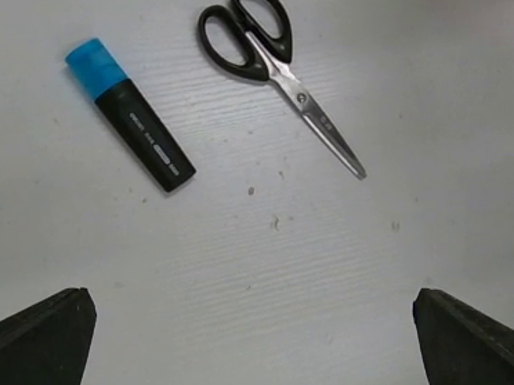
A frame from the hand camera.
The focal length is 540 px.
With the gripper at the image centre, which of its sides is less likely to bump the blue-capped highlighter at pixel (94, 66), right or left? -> right
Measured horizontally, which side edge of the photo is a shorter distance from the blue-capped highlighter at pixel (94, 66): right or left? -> left
